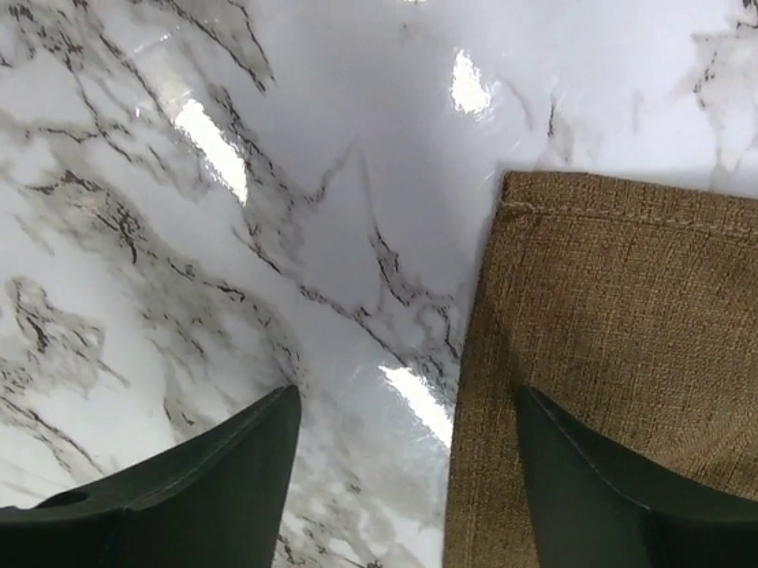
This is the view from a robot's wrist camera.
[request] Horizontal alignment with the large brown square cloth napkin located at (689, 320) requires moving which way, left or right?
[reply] Right
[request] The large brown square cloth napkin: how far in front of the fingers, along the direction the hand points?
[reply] Roughly 0.013 m
